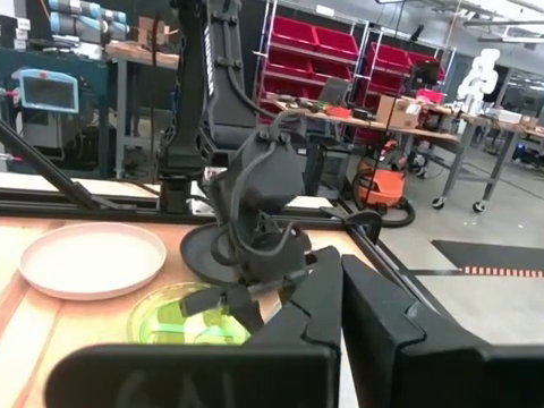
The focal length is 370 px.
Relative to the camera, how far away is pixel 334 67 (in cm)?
446.8

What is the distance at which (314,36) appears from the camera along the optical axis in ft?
14.155

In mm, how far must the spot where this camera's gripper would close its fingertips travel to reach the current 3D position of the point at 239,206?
266

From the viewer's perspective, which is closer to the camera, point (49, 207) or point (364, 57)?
point (49, 207)

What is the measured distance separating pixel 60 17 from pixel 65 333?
258.7 centimetres

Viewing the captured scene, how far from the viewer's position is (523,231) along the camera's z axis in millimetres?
3501

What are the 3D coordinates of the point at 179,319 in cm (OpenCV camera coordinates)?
(-11.6, 14.6, 47.5)

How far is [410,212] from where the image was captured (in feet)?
10.929

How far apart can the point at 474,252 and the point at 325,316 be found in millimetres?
3283

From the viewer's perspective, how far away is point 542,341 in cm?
197.0

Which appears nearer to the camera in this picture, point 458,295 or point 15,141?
point 15,141

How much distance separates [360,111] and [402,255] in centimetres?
137.1

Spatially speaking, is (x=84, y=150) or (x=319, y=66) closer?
(x=84, y=150)

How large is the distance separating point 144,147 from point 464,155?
2926mm

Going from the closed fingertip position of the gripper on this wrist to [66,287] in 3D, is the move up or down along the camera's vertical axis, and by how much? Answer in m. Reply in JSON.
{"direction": "down", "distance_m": 0.089}

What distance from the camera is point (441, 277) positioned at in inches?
96.78

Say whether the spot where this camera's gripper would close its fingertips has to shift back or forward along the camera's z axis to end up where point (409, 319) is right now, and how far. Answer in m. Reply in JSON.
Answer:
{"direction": "back", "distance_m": 0.043}

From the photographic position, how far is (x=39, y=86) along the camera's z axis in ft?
7.699

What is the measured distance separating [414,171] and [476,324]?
2.737 m

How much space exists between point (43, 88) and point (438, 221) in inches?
128.60

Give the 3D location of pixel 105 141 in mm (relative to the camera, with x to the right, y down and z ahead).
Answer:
(-1244, -475, 2877)

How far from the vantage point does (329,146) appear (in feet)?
10.342

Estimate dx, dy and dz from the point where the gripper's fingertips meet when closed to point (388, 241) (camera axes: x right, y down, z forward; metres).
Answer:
(0.894, 0.278, 2.699)

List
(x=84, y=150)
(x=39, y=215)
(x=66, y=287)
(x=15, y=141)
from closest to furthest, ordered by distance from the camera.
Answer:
(x=66, y=287), (x=15, y=141), (x=39, y=215), (x=84, y=150)

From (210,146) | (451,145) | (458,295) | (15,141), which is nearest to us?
(210,146)

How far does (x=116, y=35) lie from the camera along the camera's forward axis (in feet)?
9.413

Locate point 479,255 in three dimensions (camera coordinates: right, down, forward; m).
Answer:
(1.684, 0.417, 2.826)
